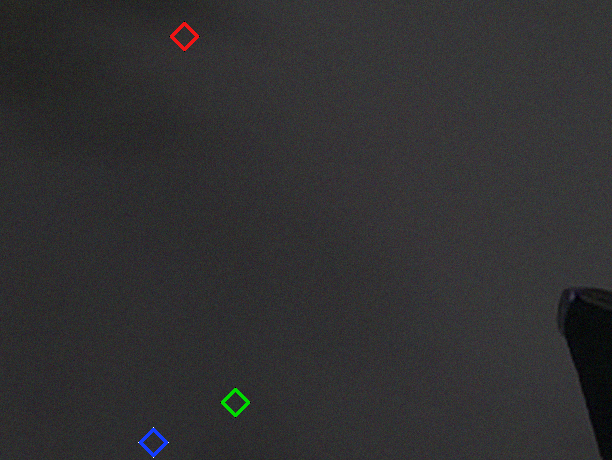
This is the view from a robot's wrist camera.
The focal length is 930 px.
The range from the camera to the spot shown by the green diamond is 20.8cm.
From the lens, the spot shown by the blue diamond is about 19.9cm away.
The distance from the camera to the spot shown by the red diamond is 35.8cm.
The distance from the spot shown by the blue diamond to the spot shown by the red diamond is 20.0cm.
